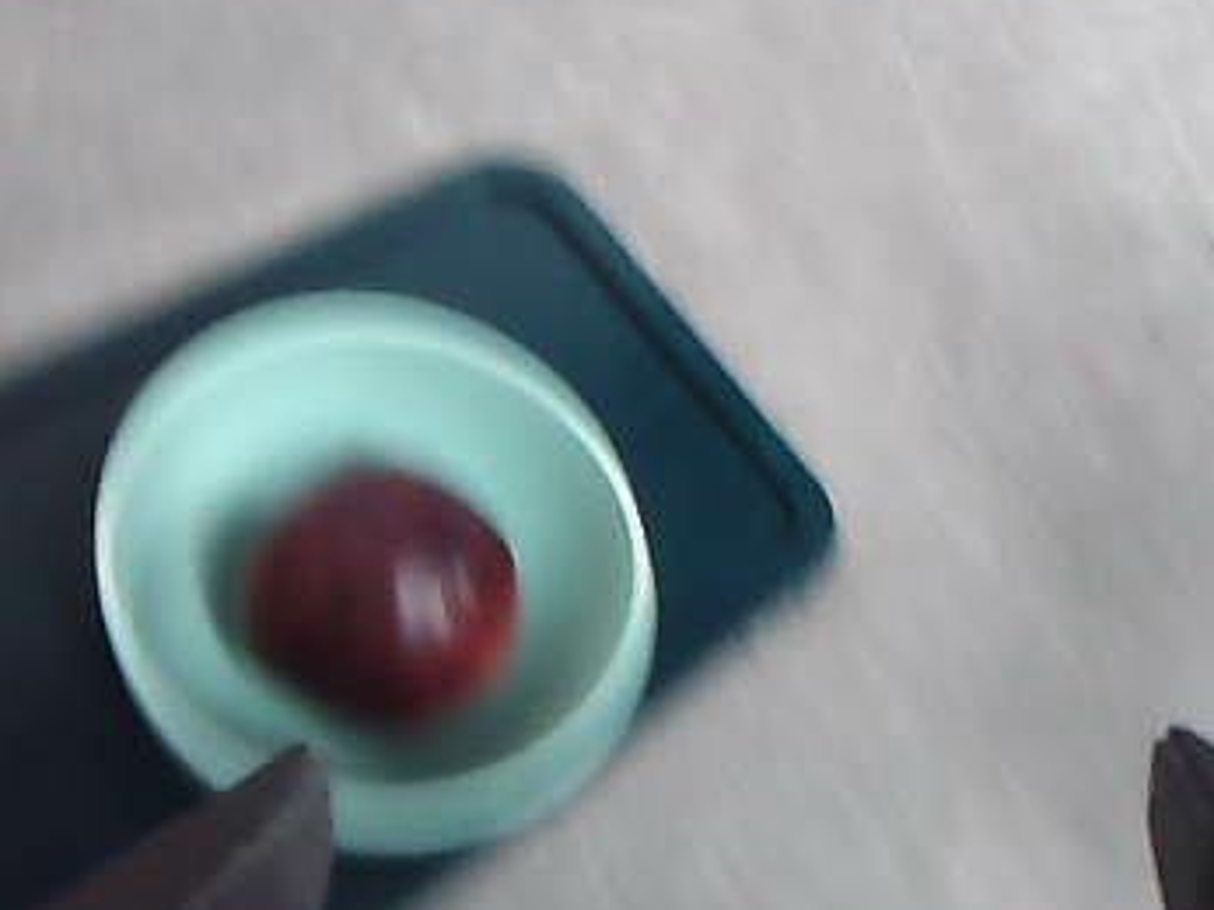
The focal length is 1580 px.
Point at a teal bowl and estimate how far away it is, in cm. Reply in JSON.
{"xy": [313, 383], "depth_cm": 38.8}
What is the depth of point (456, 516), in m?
0.370
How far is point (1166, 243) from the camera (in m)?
0.614
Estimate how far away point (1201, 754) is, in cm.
11.6
